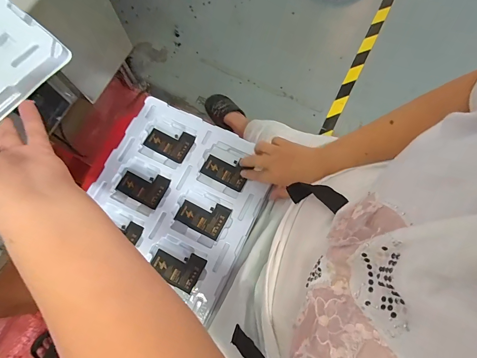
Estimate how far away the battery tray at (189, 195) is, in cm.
50.2
